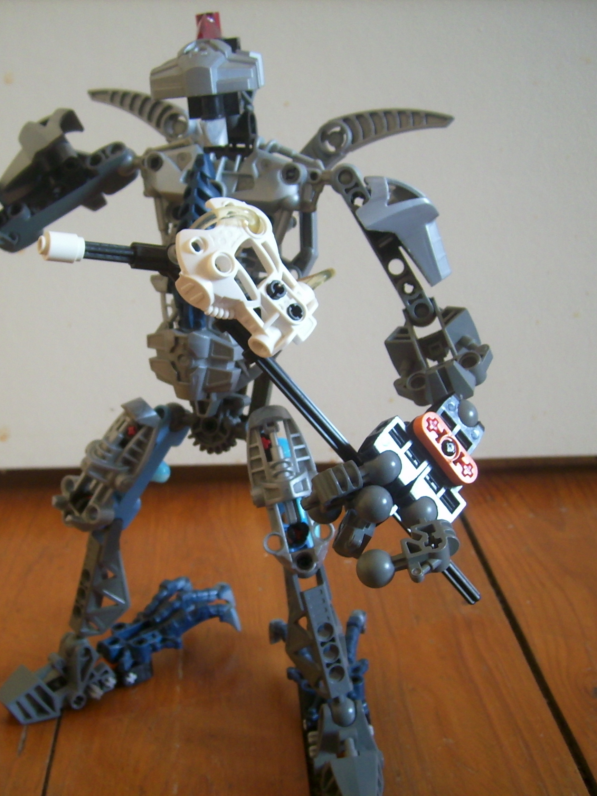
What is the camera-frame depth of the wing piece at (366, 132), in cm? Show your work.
Edge pixels: (301, 150), (452, 118)
Real size across the view ≈ 5.1 cm
Apparent size = √((452 − 301)² + (150 − 118)²) = 154 px
Focal length ≈ 980 px
Depth = focal length × real size ÷ apparent size = 980 × 5.1 ÷ 154 = 32.5 cm
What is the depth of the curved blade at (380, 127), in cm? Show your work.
Edge pixels: (301, 151), (452, 117)
Real size across the view ≈ 5.1 cm
Apparent size = √((452 − 301)² + (151 − 117)²) = 155 px
Depth = focal length × real size ÷ apparent size = 980 × 5.1 ÷ 155 = 32.2 cm
